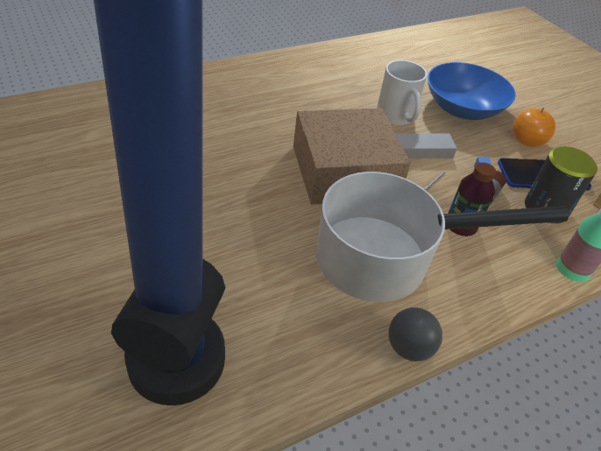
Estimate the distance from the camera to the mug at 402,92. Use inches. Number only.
40.4
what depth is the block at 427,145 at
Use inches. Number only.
39.4
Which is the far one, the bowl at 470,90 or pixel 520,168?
bowl at 470,90
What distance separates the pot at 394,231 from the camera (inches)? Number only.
34.2
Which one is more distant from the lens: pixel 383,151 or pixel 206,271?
pixel 383,151
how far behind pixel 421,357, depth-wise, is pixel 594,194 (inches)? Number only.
11.9
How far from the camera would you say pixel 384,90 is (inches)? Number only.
41.4
